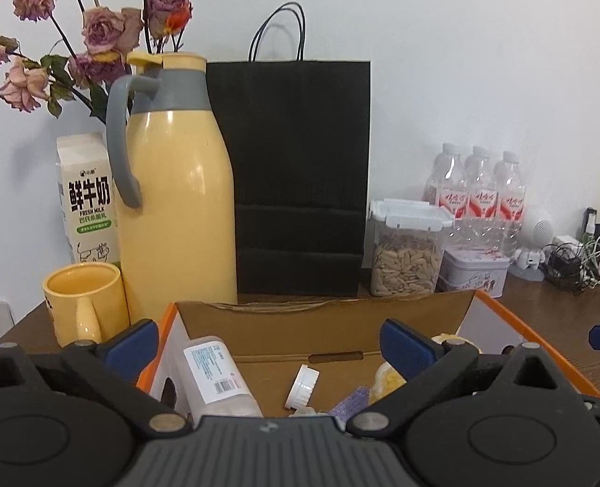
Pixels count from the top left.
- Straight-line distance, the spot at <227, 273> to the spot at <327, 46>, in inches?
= 15.5
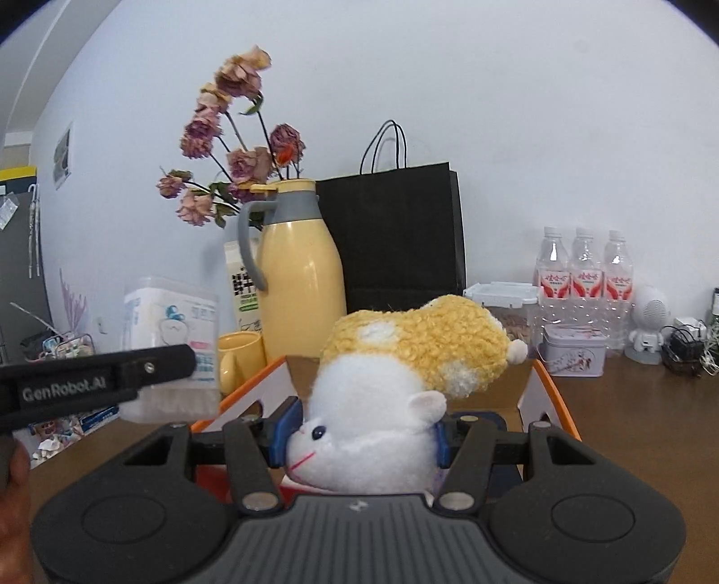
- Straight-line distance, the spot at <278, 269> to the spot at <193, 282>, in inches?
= 23.5
